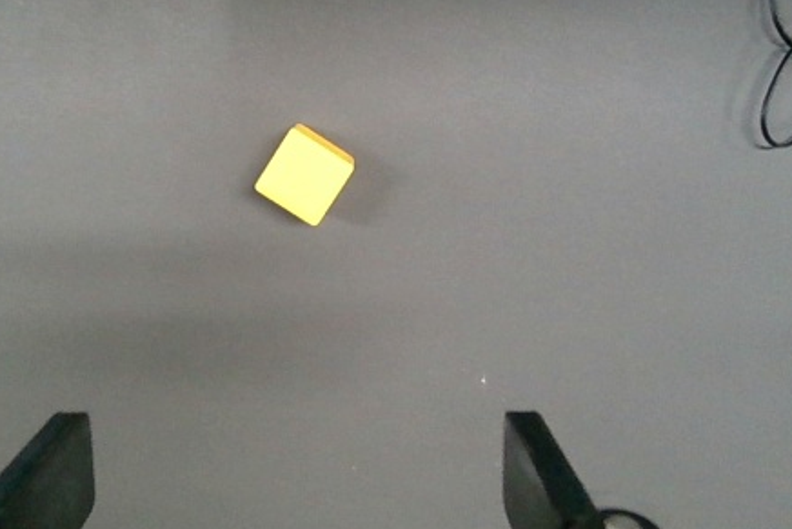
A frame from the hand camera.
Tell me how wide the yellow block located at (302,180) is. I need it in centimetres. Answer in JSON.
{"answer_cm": 4.8}
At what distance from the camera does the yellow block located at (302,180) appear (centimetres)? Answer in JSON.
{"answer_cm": 47.1}
